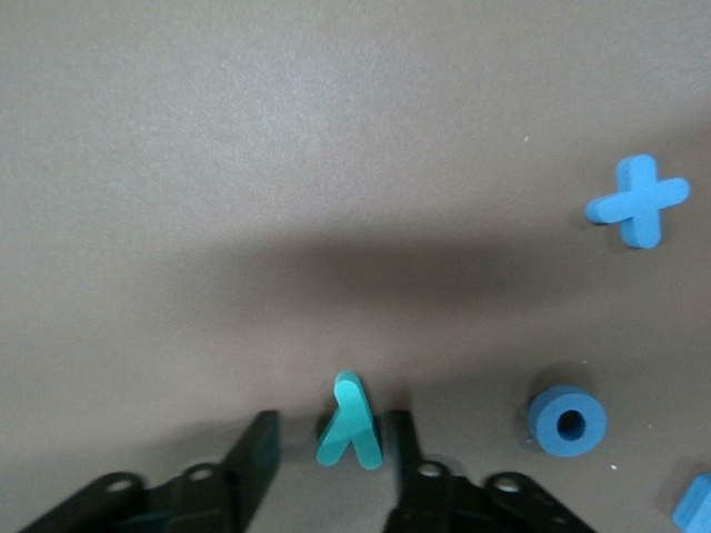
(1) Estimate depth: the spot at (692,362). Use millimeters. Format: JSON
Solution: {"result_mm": 155}
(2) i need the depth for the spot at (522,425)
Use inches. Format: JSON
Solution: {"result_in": 6.2}
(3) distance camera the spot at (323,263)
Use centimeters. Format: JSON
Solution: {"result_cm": 14.5}
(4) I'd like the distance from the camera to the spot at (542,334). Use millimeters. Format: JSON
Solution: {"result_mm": 152}
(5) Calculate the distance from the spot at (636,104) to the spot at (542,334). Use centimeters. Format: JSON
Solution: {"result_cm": 8.2}
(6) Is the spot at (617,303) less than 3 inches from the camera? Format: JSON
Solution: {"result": false}
